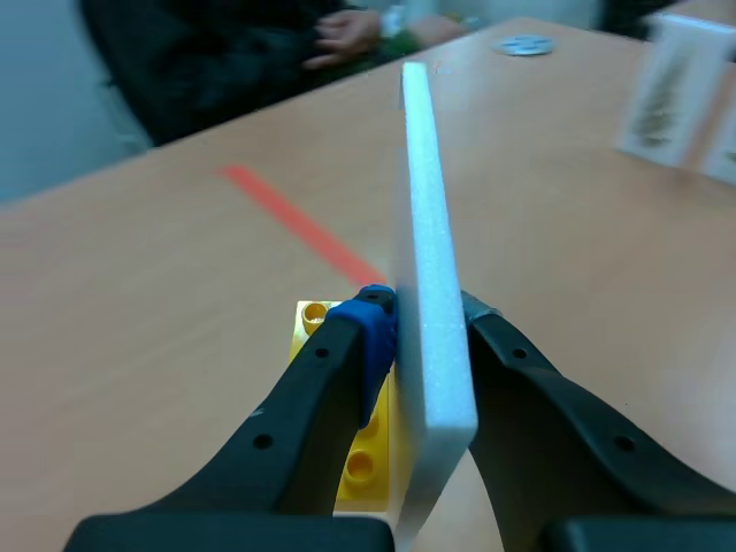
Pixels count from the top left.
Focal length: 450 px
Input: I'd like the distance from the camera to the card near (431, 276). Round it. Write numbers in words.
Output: nine centimetres
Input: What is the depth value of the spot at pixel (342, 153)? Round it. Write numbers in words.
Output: forty-four centimetres
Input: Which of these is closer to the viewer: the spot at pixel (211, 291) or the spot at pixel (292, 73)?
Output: the spot at pixel (211, 291)
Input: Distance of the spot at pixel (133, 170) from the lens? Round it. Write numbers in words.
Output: forty-five centimetres
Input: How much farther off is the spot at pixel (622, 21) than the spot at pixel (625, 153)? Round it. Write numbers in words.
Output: ninety-two centimetres
